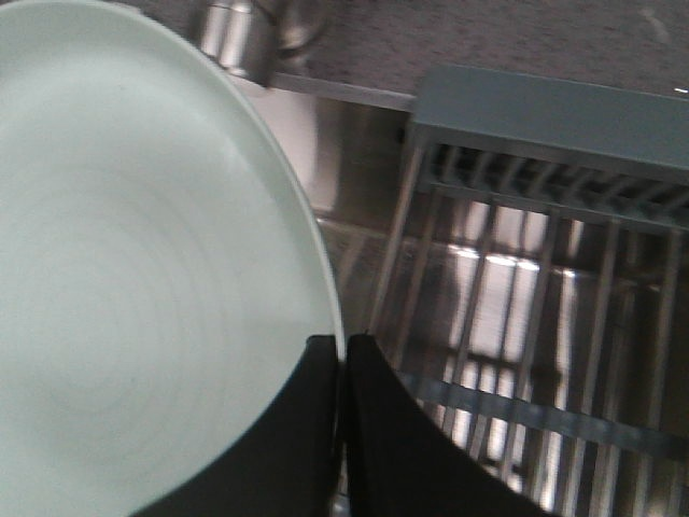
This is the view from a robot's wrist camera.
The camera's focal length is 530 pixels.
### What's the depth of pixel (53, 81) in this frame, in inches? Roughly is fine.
I'd say 6 inches.

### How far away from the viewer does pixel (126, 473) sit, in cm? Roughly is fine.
Maybe 15 centimetres.

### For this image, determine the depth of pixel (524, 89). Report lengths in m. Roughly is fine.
That's 0.27 metres.

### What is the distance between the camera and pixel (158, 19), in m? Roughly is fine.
The camera is 0.30 metres from pixel (158, 19).

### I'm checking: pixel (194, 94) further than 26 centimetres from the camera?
no

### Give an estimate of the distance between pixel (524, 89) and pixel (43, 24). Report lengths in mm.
About 214 millimetres apart.

